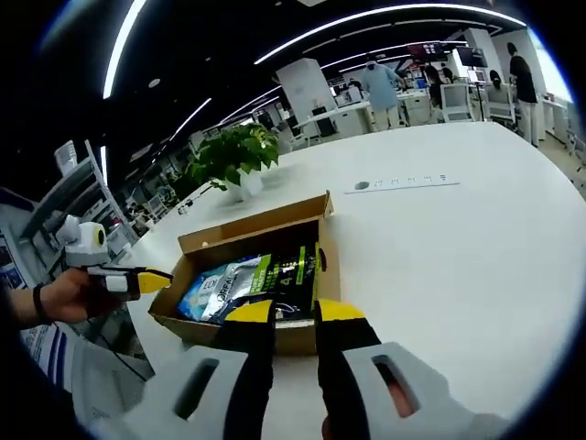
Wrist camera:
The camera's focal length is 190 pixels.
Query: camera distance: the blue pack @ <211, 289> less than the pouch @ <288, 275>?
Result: No
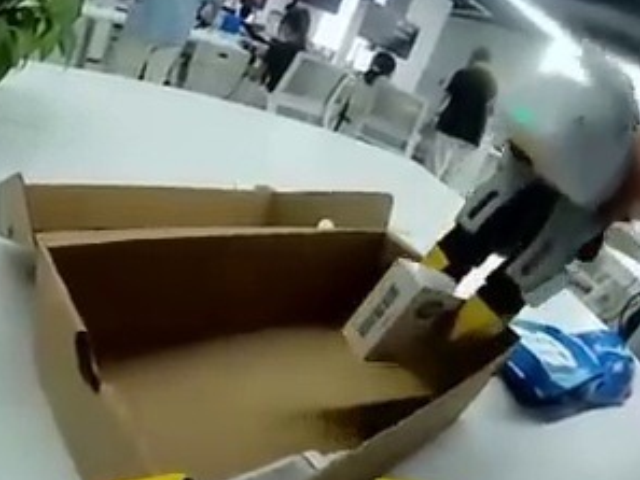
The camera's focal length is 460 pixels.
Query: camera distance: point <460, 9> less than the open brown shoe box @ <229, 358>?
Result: No
